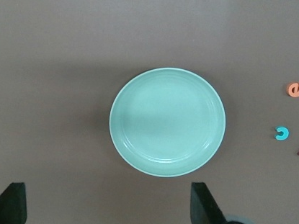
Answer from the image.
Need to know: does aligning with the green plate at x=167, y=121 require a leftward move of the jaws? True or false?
False
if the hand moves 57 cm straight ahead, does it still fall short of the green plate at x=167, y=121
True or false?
False
